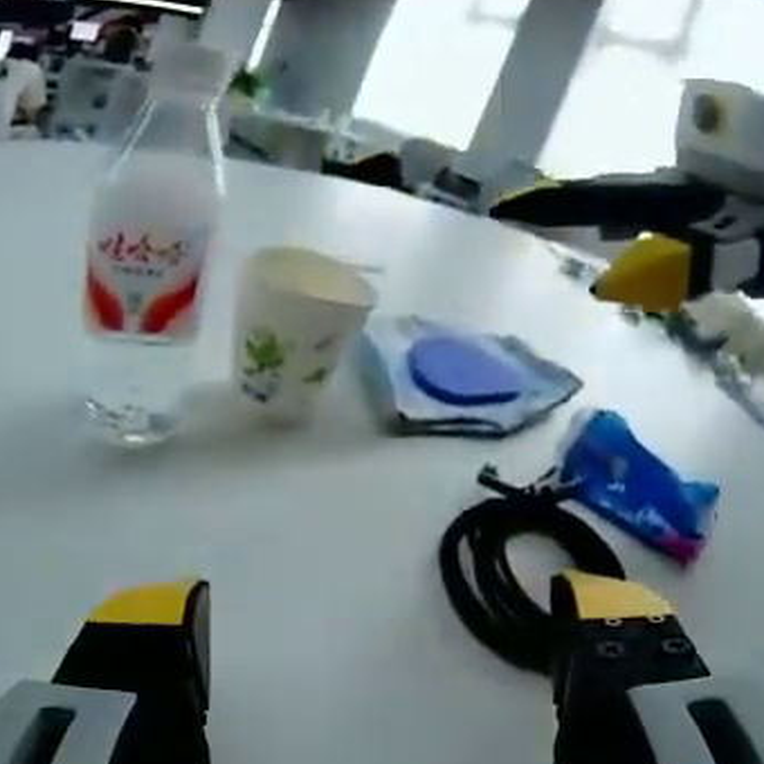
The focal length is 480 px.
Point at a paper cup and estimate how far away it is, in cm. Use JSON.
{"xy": [306, 299], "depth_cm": 21.5}
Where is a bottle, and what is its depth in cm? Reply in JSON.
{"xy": [151, 230], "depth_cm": 15.4}
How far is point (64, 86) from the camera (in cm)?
191.9
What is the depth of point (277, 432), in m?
0.256
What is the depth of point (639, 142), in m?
2.082
